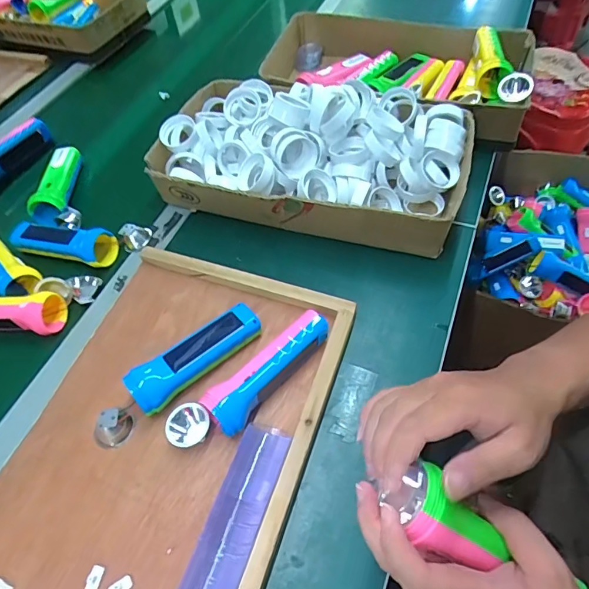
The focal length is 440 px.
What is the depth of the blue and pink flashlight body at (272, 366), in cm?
46.9
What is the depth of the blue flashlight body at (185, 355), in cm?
49.0
